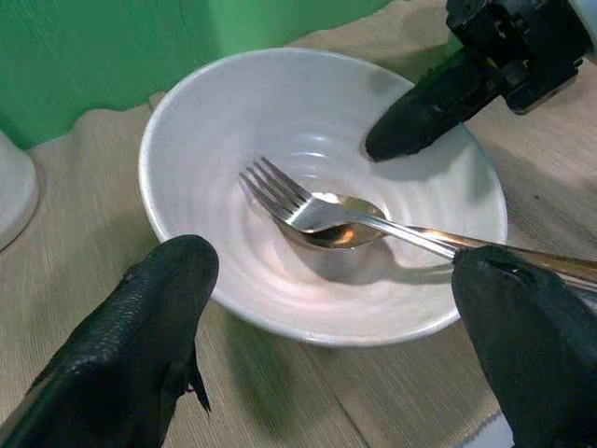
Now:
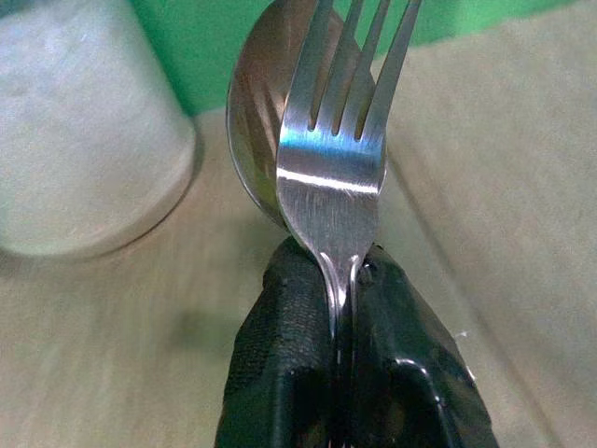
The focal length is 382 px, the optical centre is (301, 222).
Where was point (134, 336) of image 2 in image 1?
[19, 314]
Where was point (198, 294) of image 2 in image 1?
[64, 274]
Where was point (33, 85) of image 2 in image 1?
out of view
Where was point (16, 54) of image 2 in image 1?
out of view
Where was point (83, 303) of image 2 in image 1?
out of view
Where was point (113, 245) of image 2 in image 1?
out of view
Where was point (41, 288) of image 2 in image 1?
out of view
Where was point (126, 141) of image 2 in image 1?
out of view
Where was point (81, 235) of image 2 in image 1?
out of view
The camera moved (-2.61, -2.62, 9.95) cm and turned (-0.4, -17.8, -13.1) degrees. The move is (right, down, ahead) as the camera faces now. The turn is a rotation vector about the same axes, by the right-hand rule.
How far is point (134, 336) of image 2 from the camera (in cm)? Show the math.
Same point in image 1: (19, 314)
Lens distortion: small
Without the rotation = (19, 314) rotated by (0.4, 17.8, 13.1) degrees = (161, 253)
Parallax in y = 253 − 336 = -83 px
Pixels from centre = 253 − 222 = 31 px
Depth = (focal length × move down − pixels from centre × move ahead) ÷ parallax = (382 × (-2.62) − 31 × 9.95) ÷ (-83) = (-1000.84 − 308.45) ÷ (-83) = -1309.29 ÷ (-83) = 15.8 cm
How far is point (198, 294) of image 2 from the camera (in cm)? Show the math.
Same point in image 1: (64, 274)
Lens distortion: small
Without the rotation = (64, 274) rotated by (0.4, 17.8, 13.1) degrees = (201, 229)
Parallax in y = 229 − 294 = -65 px
Pixels from centre = 229 − 222 = 7 px
Depth = (focal length × move down − pixels from centre × move ahead) ÷ parallax = (382 × (-2.62) − 7 × 9.95) ÷ (-65) = (-1000.84 − 69.65) ÷ (-65) = -1070.49 ÷ (-65) = 16.5 cm
